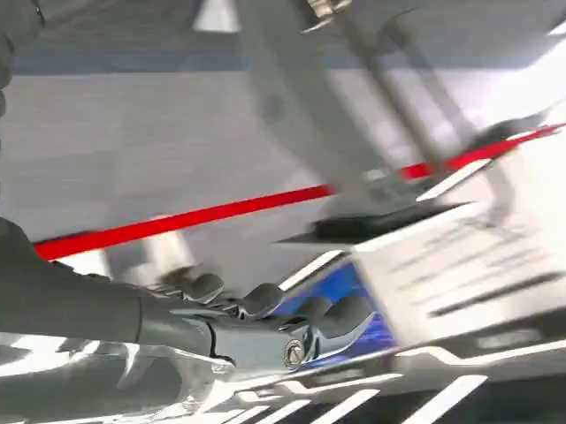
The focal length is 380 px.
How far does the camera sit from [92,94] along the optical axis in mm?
1377

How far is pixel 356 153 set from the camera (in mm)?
1062

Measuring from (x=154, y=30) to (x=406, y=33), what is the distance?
1317 millimetres

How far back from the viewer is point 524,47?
278.0 cm

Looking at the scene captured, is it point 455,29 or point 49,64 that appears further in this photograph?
point 455,29

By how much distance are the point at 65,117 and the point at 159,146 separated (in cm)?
47.9

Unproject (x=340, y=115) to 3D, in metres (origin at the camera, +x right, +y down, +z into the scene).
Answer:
(0.162, -0.279, 1.119)

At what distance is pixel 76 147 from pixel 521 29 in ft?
8.96

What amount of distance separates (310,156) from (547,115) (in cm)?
409.6

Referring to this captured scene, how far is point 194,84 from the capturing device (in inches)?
62.49

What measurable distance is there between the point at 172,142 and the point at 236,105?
36.0 cm

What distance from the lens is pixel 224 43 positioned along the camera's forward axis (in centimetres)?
148.2

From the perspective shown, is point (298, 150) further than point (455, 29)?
No

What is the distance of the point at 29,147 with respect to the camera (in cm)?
143.4

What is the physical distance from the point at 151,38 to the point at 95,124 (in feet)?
1.46

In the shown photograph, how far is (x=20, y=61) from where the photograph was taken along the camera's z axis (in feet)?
3.73

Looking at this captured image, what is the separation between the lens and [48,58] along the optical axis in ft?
3.85

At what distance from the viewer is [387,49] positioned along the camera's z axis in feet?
6.73

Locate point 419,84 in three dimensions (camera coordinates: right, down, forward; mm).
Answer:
(872, -822, 2529)

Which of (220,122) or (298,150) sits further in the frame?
(220,122)

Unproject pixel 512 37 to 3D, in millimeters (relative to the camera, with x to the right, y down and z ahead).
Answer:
(1477, -1130, 2580)
